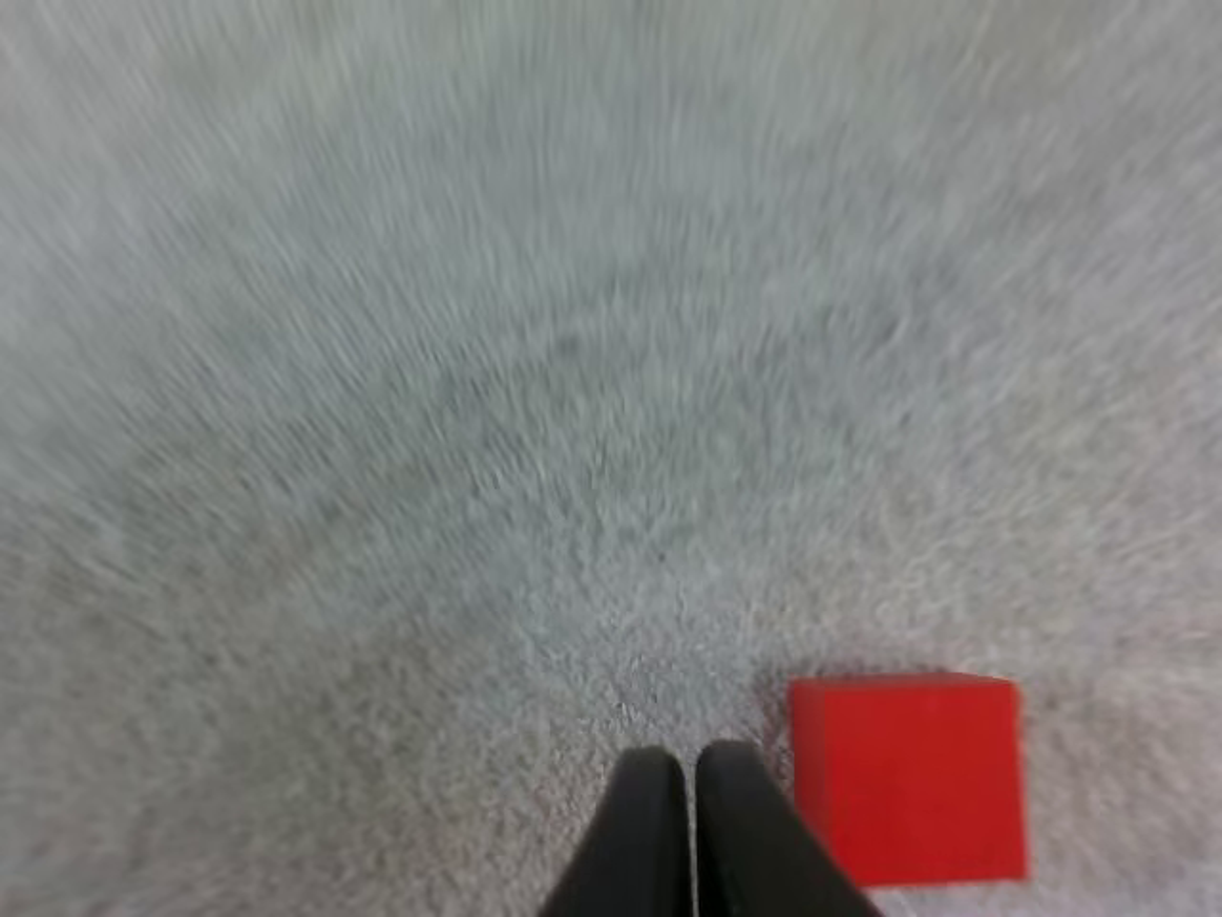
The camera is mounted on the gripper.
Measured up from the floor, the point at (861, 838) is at 39 millimetres.
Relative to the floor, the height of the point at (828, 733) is 39 millimetres.
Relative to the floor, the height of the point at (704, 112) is 0 millimetres.
